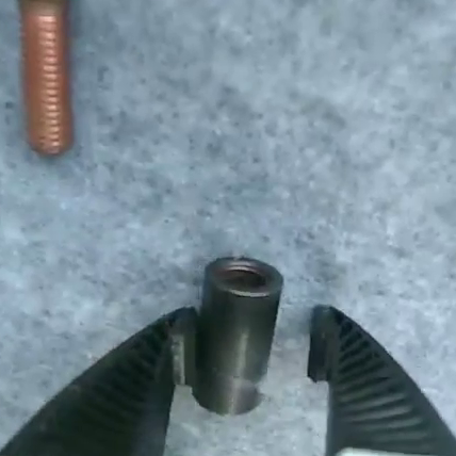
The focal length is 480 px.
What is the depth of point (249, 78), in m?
0.099
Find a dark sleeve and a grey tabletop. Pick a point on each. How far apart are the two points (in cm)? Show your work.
Dark sleeve: at (231, 348), depth ≈ 10.3 cm
Grey tabletop: at (442, 135), depth ≈ 10.4 cm
Difference in the image plane ≈ 6.4 cm
Depth difference = 10.4 − 10.3 = 0.1 cm
Straight-line distance = √(difference in the image plane² + depth difference²) = √(6.4² + 0.1²) = 6.4 cm
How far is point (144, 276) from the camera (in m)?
0.115
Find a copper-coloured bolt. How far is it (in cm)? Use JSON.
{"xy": [46, 82], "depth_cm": 9.2}
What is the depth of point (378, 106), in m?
0.101
